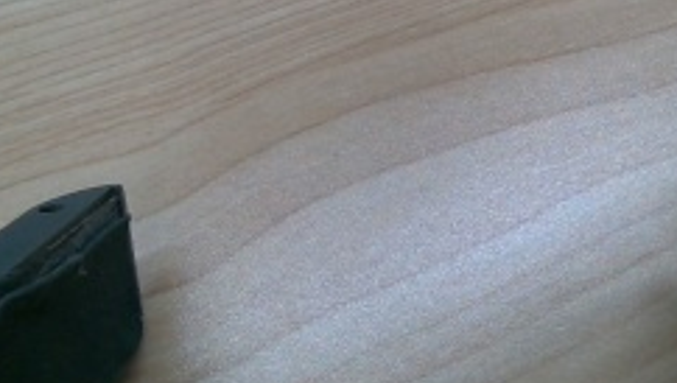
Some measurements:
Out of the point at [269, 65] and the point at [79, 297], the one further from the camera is the point at [269, 65].
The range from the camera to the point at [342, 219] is 0.138 m.
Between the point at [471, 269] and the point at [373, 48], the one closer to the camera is the point at [471, 269].
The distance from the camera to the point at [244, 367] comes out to 0.126 m.
